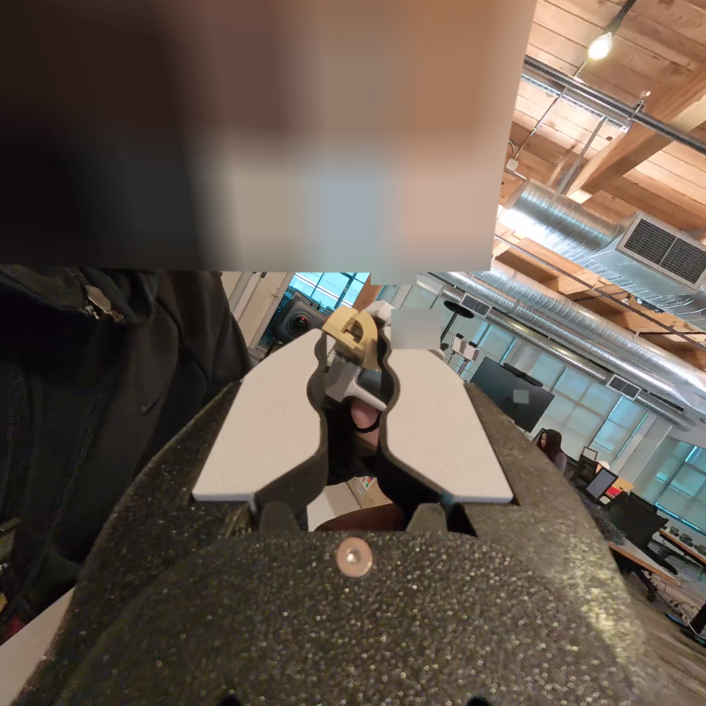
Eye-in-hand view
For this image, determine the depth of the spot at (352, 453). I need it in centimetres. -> 27.4 centimetres
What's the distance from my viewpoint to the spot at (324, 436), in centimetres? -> 7.6 centimetres
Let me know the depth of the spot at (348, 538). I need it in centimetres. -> 5.2 centimetres
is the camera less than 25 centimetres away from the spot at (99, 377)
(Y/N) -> Y
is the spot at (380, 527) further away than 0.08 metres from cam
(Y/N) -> Y
